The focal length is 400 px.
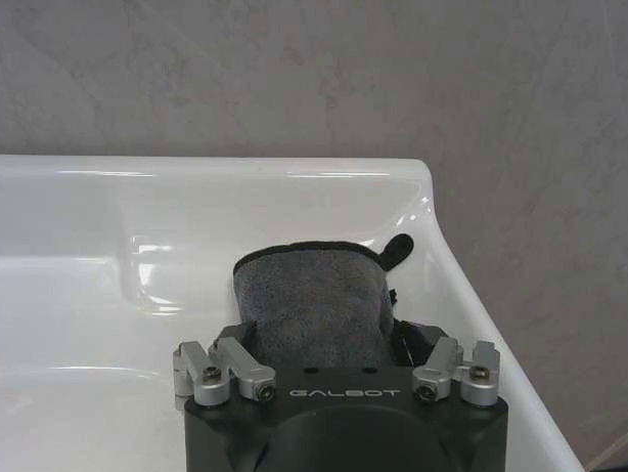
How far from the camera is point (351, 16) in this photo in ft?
0.798

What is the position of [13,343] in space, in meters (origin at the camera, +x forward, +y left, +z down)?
(0.232, 0.177, 0.063)

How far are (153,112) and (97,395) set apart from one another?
0.178 m

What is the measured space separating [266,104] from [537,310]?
1.312ft

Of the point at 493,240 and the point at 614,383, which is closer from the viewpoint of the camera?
the point at 493,240

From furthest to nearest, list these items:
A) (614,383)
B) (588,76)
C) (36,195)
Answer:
(614,383) → (588,76) → (36,195)

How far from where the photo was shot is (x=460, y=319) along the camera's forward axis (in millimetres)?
225

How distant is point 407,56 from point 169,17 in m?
0.149

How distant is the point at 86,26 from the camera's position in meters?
0.226

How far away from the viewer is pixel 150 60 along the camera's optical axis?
243 mm

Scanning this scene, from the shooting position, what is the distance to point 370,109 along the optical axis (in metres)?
0.285

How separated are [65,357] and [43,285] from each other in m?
0.063

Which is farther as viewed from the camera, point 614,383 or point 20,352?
point 614,383

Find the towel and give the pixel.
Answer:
(314,300)

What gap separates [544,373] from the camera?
1.862 ft

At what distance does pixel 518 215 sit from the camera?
37.4 cm

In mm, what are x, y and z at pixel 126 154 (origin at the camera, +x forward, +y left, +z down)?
(278, 131, -57)

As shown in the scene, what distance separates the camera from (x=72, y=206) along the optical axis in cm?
26.3
